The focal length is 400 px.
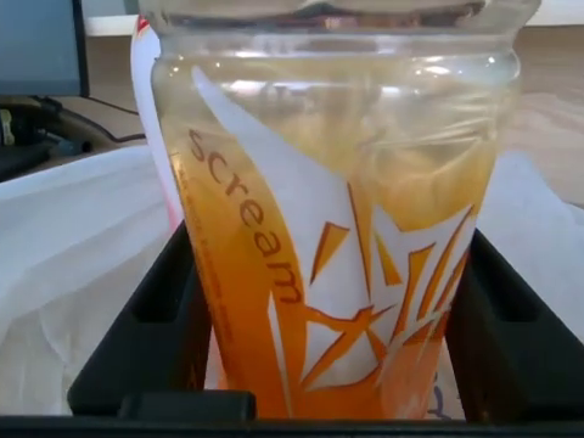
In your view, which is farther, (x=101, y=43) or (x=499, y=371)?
(x=101, y=43)

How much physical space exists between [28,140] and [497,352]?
0.726m

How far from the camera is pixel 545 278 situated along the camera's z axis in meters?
0.156

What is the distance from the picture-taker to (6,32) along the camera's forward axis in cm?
42.0

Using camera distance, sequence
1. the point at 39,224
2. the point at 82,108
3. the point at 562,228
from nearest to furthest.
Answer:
1. the point at 562,228
2. the point at 39,224
3. the point at 82,108

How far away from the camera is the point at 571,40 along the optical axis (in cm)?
34.3

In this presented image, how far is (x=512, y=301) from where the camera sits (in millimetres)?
84

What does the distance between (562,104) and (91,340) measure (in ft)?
1.404

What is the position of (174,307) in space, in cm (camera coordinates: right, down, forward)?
(-2.7, 2.0, 9.2)

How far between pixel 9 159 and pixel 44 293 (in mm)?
390

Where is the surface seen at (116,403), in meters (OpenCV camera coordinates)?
(-0.028, 0.030, 0.065)

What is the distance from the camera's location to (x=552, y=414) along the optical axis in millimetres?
62

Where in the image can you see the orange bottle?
(332, 245)

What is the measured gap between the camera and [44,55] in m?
0.421

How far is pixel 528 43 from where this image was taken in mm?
357

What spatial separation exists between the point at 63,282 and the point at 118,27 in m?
0.296

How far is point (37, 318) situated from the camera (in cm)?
23.2

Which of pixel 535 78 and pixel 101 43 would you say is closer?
pixel 535 78
